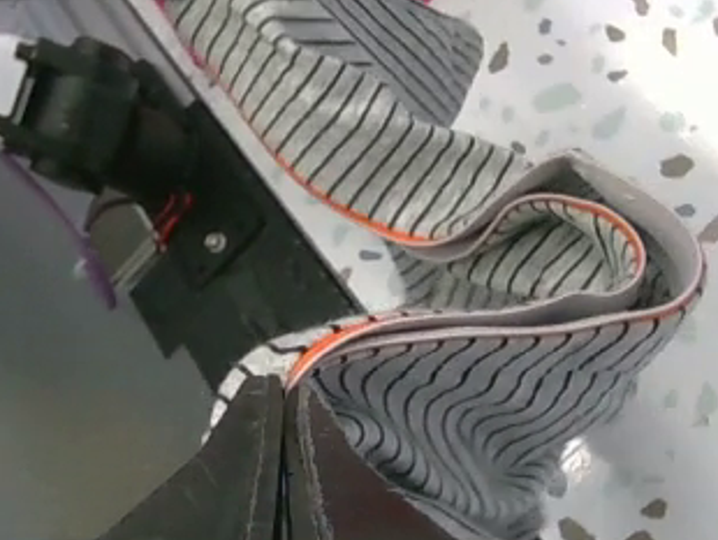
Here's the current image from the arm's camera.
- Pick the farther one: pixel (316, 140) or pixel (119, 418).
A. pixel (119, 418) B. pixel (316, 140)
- A. pixel (119, 418)
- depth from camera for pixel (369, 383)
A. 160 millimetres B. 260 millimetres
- A. 160 millimetres
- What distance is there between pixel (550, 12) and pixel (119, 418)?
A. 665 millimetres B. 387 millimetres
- B. 387 millimetres
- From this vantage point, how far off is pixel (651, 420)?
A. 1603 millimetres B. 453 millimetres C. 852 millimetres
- B. 453 millimetres
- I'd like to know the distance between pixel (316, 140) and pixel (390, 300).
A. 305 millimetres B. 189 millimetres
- A. 305 millimetres
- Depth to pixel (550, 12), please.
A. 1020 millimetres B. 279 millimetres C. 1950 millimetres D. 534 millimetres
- D. 534 millimetres
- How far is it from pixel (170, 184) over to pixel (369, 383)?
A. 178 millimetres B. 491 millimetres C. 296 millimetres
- B. 491 millimetres
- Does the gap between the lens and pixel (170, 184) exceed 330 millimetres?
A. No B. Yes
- B. Yes
